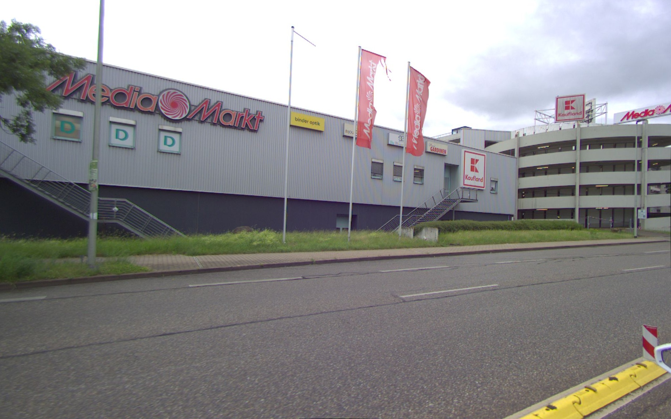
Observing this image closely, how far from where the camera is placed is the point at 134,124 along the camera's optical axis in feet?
70.3

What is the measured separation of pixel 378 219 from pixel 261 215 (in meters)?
11.3

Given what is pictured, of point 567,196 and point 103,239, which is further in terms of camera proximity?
point 567,196

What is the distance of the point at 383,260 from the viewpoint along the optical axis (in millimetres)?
12734

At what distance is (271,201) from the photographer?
26.6 meters

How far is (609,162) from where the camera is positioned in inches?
1885

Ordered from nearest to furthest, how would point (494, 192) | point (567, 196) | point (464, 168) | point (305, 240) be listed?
point (305, 240)
point (464, 168)
point (494, 192)
point (567, 196)

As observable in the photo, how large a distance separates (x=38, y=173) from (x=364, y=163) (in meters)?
22.5

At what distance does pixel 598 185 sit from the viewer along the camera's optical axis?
1886 inches

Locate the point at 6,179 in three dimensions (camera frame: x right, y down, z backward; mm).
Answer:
(-17771, -1646, -18446)

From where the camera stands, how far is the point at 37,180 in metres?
18.8

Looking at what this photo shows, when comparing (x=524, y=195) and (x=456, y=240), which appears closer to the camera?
(x=456, y=240)

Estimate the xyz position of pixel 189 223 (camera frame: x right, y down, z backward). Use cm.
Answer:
(-1013, 79, -2344)

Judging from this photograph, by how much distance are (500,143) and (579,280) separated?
49.2m

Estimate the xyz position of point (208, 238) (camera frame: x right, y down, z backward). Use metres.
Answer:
(-5.37, 1.06, -14.22)

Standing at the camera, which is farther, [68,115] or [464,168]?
[464,168]

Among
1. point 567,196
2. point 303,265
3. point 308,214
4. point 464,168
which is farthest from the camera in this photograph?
point 567,196

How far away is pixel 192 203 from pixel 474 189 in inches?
1064

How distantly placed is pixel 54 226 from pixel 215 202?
8927 mm

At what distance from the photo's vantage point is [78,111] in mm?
19917

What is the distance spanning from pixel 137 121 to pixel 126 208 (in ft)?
17.4

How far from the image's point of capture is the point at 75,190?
18.0 meters

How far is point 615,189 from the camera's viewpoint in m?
47.9
